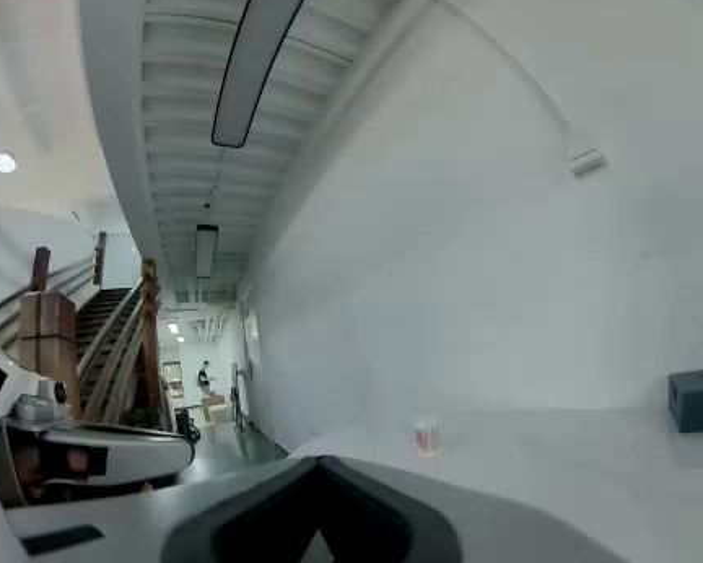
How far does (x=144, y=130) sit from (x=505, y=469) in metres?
2.381

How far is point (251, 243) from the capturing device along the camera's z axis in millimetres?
3047

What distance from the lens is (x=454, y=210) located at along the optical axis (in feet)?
2.642

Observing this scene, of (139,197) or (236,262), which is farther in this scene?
(236,262)

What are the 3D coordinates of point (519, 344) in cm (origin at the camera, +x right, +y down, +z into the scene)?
(46.4, 15.1, 60.3)

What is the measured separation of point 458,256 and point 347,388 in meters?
0.874

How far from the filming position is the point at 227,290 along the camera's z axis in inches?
151.39

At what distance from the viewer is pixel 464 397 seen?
0.710 meters

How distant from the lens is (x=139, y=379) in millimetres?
1792

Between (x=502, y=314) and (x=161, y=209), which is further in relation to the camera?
(x=161, y=209)

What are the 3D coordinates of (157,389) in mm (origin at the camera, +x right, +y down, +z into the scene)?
(-1996, 1044, 1889)

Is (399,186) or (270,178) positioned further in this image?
(270,178)

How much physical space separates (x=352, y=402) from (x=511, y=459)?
978mm

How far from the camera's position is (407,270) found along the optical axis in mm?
963

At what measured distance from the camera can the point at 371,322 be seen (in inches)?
44.11

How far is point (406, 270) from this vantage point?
0.971 meters

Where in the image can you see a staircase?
(111, 342)

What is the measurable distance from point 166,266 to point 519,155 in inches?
144.13
